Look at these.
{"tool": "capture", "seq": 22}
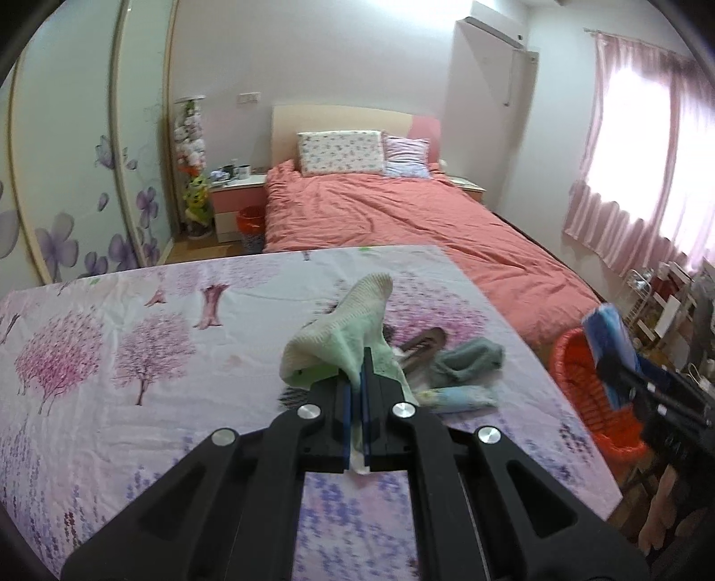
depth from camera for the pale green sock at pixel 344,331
Estimated at 0.107m.
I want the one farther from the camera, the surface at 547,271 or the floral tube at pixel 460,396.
That would be the surface at 547,271.
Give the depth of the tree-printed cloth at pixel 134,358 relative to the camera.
That's 0.254m.
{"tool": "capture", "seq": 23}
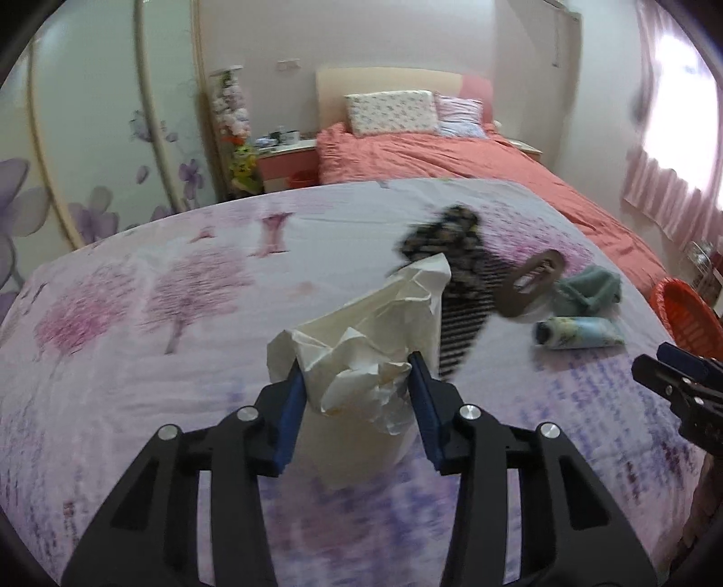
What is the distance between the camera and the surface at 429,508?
It's 0.109m away.
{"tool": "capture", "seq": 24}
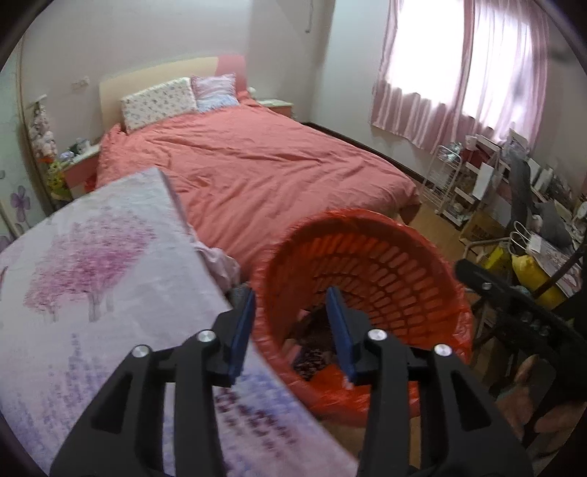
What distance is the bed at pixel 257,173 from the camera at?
0.894m or so.
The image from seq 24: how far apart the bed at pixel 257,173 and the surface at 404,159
Best guess: 1.965m.
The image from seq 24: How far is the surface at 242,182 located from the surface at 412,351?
Straight line: 0.837m.
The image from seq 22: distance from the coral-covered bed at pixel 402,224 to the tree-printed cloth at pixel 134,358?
Somewhere around 1.258m.
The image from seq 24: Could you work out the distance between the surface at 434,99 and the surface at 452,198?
Roughly 0.966m.
